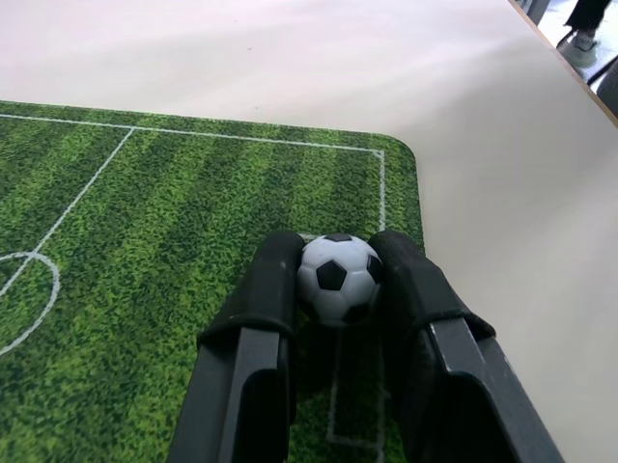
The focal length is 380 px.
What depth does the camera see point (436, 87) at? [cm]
19.9cm
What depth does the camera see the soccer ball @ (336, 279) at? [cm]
8.2cm
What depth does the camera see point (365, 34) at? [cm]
25.3cm
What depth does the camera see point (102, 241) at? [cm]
12.3cm
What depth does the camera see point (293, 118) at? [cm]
17.6cm
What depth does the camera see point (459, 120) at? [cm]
17.5cm
